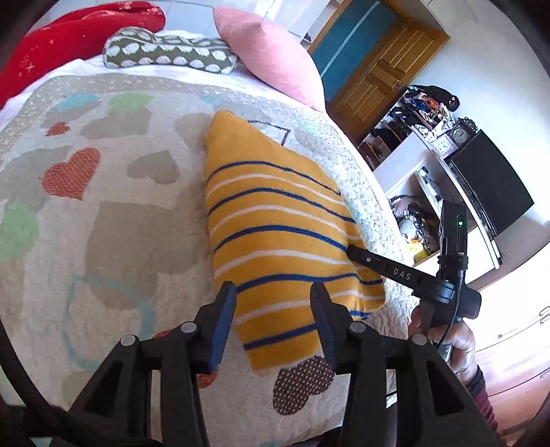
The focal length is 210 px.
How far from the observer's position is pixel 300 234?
195 mm

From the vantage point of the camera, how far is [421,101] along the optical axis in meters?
1.314

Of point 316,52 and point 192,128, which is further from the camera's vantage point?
point 316,52

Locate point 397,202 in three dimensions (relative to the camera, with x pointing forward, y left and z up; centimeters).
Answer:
(145.0, -97.7, 23.7)

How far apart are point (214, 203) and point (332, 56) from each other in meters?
3.197

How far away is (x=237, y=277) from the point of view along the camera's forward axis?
16.4cm

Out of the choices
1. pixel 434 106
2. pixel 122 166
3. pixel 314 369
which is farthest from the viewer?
pixel 434 106

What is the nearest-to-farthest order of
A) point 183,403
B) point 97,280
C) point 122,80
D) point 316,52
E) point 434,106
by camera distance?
point 183,403
point 97,280
point 122,80
point 434,106
point 316,52

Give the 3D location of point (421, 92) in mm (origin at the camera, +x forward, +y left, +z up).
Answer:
(1293, -1399, 1318)

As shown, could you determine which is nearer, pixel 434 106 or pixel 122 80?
pixel 122 80

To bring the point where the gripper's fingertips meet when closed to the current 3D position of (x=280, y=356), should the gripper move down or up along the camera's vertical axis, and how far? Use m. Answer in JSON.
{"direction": "down", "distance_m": 0.058}

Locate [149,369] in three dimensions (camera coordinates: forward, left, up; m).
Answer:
(0.061, 0.050, -0.055)

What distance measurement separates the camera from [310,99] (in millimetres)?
579

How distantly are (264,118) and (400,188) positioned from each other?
147.5 cm

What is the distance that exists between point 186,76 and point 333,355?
1.996ft

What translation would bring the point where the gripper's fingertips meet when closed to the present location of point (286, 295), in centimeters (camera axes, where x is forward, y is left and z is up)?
(2.7, -1.0, -1.4)

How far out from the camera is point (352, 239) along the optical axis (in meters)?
0.253

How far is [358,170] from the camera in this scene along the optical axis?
0.470 meters

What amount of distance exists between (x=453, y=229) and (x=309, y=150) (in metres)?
0.318

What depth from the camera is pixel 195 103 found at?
0.333m

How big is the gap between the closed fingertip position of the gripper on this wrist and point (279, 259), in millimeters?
45

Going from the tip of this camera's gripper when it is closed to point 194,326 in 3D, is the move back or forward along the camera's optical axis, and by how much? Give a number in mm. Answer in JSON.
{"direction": "back", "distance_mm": 56}

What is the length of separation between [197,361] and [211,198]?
0.166 metres

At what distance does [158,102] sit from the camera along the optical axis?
0.297m

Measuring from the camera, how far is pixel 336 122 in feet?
7.684

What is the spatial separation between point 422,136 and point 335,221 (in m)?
1.571

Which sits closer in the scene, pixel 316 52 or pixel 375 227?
pixel 375 227
